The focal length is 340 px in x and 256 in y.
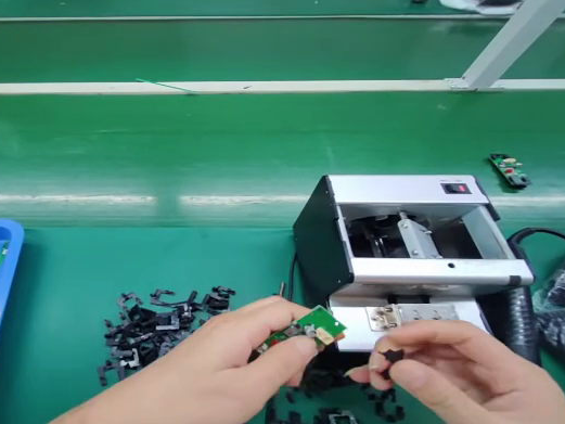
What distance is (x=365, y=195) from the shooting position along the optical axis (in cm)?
30.4

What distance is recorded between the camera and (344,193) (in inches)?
11.91

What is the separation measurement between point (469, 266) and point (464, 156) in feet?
1.320

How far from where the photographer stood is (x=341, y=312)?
305mm

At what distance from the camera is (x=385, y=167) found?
0.567 m

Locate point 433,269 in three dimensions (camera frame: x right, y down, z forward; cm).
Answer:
(10.3, 5.4, 27.2)

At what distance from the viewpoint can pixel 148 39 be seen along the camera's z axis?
3.717 feet

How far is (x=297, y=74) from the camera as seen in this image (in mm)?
1290

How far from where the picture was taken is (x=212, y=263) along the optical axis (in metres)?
0.393

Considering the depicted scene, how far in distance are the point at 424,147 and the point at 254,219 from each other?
0.343m

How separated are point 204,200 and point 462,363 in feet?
1.118

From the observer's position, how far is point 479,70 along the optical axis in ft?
2.370

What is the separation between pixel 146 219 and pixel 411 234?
11.87 inches

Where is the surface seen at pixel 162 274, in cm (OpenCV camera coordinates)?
(-13.8, 9.7, 37.2)

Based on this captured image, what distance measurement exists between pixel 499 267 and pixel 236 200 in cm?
29.5

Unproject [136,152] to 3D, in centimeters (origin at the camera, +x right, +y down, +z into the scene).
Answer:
(-23.2, -12.6, 50.8)

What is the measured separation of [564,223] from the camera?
52.8cm
